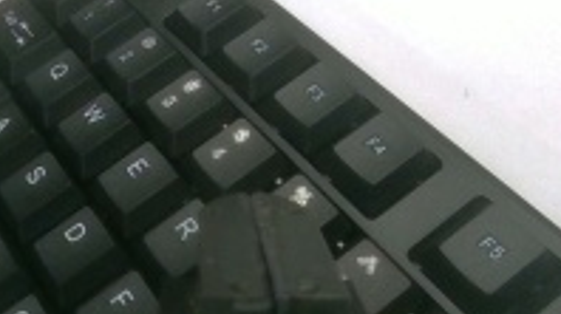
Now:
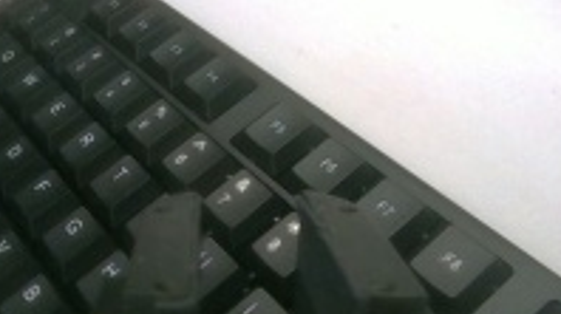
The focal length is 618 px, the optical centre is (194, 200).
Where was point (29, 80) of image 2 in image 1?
[92, 115]
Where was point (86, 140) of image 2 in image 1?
[185, 228]
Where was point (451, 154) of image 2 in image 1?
out of view
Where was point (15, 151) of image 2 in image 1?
[77, 232]
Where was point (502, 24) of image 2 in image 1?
out of view
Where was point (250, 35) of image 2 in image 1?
[390, 58]
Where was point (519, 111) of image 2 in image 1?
out of view
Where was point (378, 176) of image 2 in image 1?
out of view
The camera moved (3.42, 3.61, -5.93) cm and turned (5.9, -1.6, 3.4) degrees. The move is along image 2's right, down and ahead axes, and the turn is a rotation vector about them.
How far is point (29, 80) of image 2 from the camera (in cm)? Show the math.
In image 1: (92, 115)
Lens distortion: small
Without the rotation = (92, 115) rotated by (-5.9, 1.6, -3.4) degrees = (108, 185)
Disparity in y = 185 - 80 = 105 px
Pixels from centre = 185 - 200 = -15 px
Depth = (focal length * move down - pixels from centre * move ahead) / disparity = (618 * 3.61 - (-15) * (-5.93)) / 105 = (2230.98 - 88.95) / 105 = 2142.03 / 105 = 20.4 cm
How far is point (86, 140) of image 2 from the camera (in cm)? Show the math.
In image 1: (185, 228)
Lens distortion: small
Without the rotation = (185, 228) rotated by (-5.9, 1.6, -3.4) degrees = (206, 292)
Disparity in y = 292 - 140 = 152 px
Pixels from centre = 292 - 200 = 92 px
Depth = (focal length * move down - pixels from centre * move ahead) / disparity = (618 * 3.61 - 92 * (-5.93)) / 152 = (2230.98 - (-545.56)) / 152 = 2776.54 / 152 = 18.3 cm
